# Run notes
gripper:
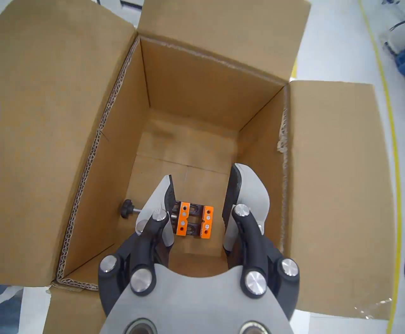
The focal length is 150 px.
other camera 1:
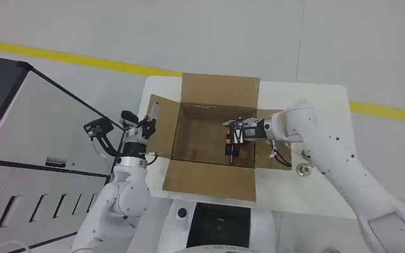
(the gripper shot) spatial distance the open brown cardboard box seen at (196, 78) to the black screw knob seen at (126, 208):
10.2 in.
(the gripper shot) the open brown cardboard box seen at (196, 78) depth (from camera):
9.7 in.
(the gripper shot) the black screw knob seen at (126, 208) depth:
11.0 in.
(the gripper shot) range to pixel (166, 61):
8.8 in.
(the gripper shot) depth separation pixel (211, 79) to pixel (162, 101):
2.7 in.
